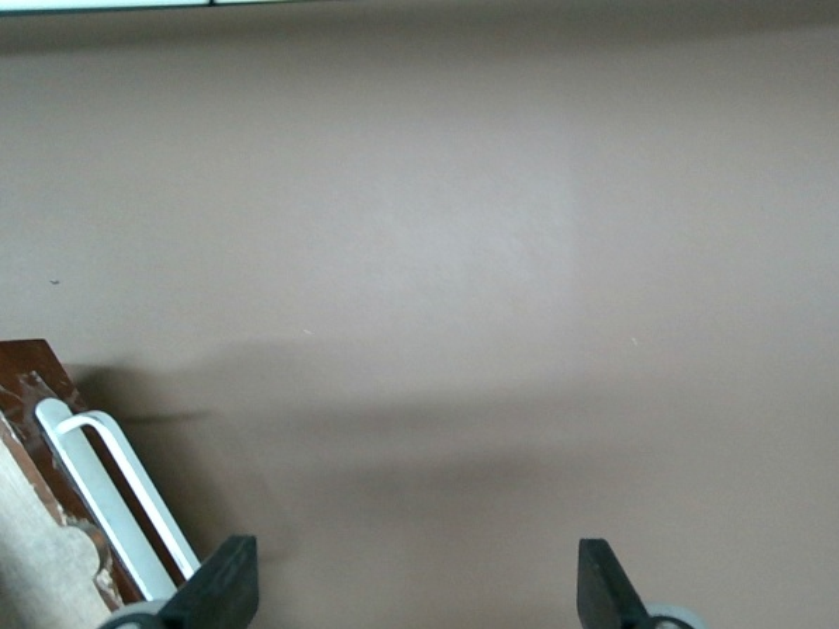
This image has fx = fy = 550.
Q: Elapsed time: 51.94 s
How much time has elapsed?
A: 51.94 s
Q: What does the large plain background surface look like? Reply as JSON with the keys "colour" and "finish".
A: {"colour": "greyish beige", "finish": "smooth"}
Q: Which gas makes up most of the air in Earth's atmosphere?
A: Nitrogen makes up most of Earth's air.
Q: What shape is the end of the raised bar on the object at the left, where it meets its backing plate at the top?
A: It is curved, bending round like a hook to meet the plate.
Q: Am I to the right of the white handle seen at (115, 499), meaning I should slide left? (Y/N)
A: Y
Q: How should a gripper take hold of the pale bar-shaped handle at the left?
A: Close the fingers around the raised bar, keeping clear of its backing plate.
